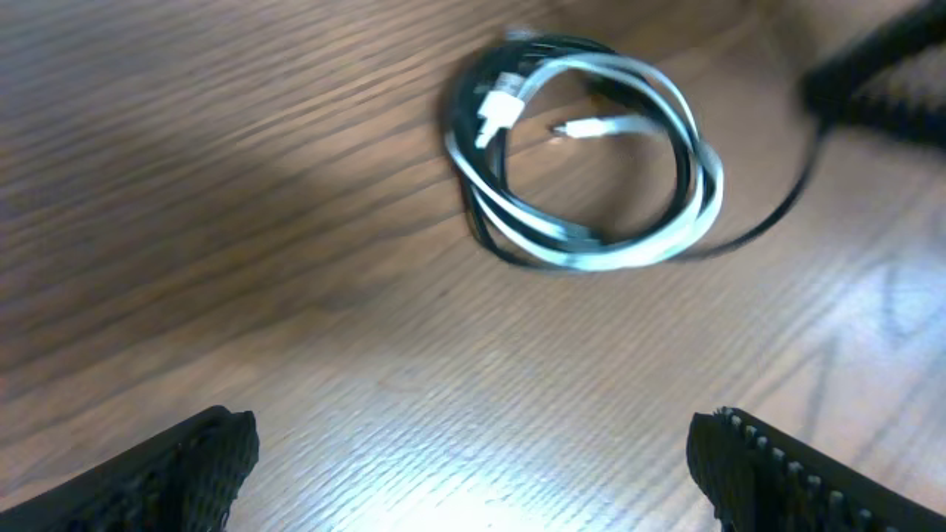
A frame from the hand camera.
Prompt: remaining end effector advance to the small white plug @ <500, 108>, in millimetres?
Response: 177 millimetres.

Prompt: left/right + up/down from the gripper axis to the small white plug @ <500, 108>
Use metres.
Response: 0.012 metres right; 0.038 metres up.

